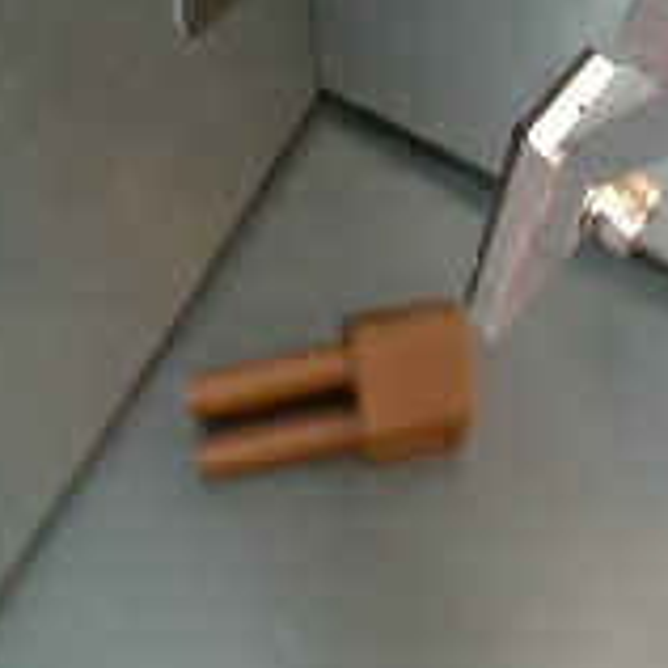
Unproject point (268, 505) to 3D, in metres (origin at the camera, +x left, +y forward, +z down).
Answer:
(0.024, 0.247, 0.047)

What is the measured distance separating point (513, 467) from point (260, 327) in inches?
4.24

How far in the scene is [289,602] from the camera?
0.764 ft

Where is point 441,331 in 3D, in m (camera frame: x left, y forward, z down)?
(-0.037, 0.234, -0.001)

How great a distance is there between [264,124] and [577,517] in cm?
17.8

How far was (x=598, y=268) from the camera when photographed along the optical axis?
29.3 cm

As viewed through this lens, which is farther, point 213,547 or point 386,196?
point 386,196

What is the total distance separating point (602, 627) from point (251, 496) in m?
0.12

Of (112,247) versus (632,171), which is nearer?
(632,171)

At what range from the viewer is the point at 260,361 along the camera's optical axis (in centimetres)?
23.5

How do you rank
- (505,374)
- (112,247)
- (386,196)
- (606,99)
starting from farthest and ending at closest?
(386,196) > (505,374) > (112,247) > (606,99)

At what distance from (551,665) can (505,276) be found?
14.1 centimetres

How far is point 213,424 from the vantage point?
0.26 meters

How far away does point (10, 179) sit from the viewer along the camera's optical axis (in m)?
0.23

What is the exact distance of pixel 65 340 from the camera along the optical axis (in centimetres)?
23.8

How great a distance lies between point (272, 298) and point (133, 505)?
0.09 meters

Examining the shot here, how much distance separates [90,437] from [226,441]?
0.05 meters

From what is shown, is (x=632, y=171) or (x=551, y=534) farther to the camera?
(x=551, y=534)

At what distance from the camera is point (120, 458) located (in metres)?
0.25

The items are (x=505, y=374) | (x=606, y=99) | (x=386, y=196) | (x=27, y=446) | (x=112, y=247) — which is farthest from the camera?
(x=386, y=196)

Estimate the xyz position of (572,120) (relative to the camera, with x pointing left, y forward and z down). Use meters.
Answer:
(-0.038, 0.106, -0.026)

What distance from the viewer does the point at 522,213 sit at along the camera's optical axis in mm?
115

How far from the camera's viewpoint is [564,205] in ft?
0.36
